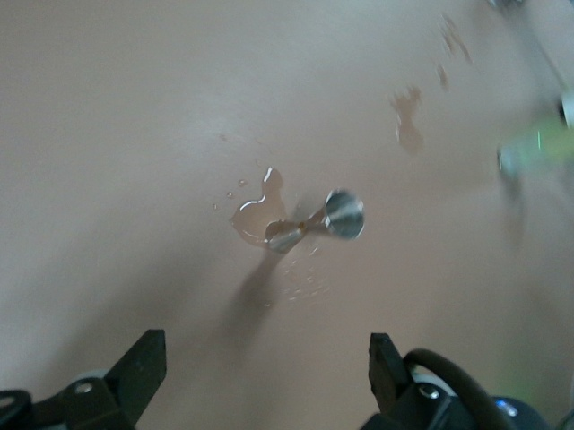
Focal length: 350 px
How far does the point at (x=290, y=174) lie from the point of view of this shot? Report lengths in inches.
Roughly 17.6in from the viewpoint.
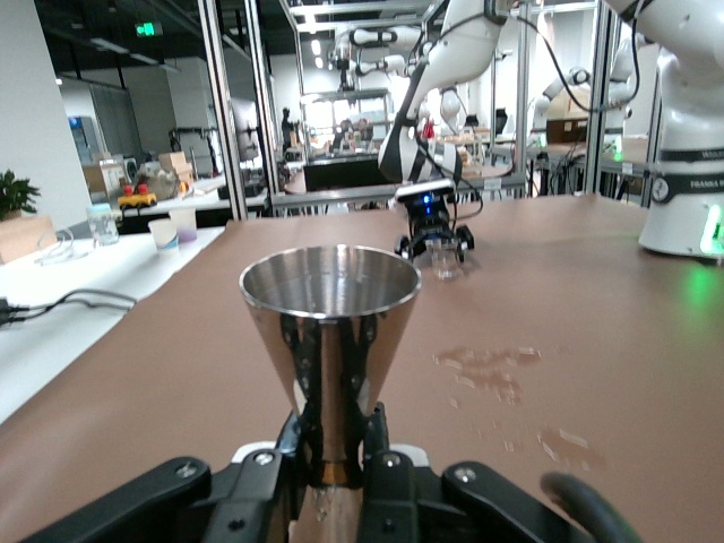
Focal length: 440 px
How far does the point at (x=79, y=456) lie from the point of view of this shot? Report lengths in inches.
Roughly 15.5in from the viewpoint.
